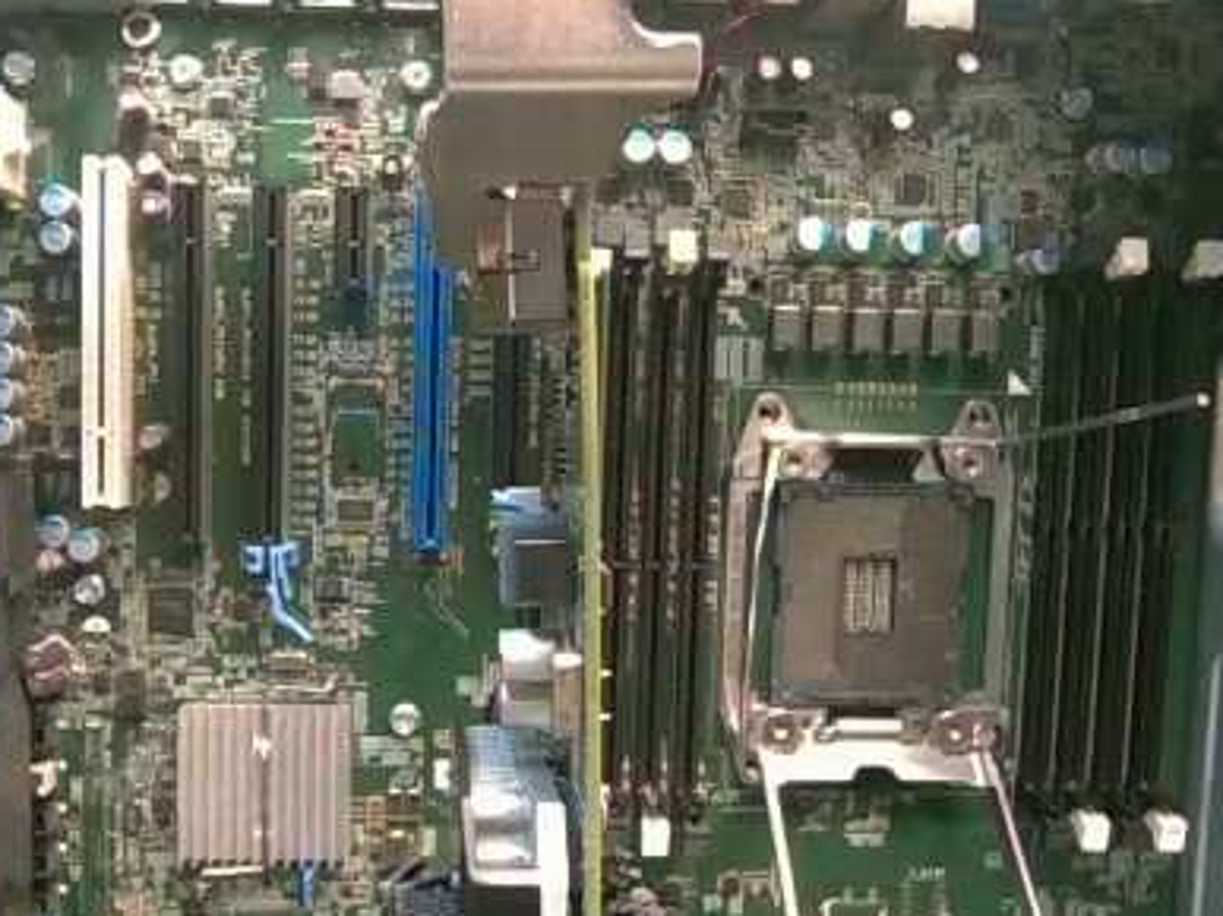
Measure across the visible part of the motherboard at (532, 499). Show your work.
Actual size ≈ 30.6 cm
Opposite edges: (36, 485), (1199, 518)
Size in the image = √((1199 − 36)² + (518 − 485)²) = 1163 px
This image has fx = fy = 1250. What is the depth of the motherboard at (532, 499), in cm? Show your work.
Depth = focal length × actual size ÷ size in the image = 1250 × 30.6 ÷ 1163 = 32.9 cm
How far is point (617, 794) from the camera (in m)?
0.328
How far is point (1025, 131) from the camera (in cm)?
32.0
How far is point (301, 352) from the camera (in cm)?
32.0
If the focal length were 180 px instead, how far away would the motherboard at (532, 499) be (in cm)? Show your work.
Depth = focal length × actual size ÷ size in the image = 180 × 30.6 ÷ 1163 = 4.7 cm
